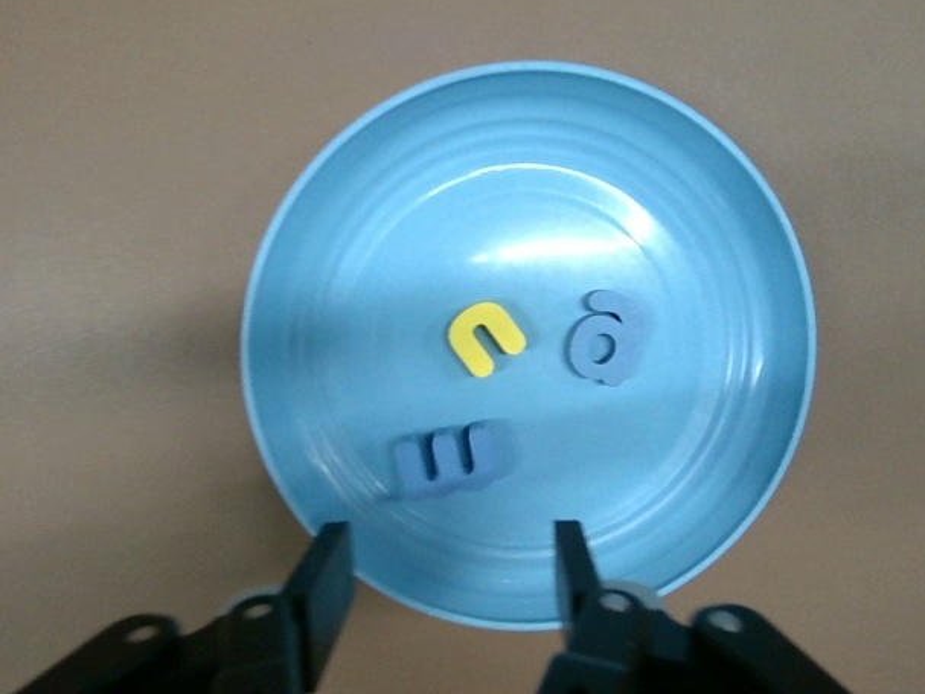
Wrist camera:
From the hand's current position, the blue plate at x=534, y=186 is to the right.
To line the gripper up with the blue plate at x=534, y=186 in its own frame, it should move 0.027 metres right and 0.105 metres up.
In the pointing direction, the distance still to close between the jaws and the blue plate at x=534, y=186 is 0.062 metres.
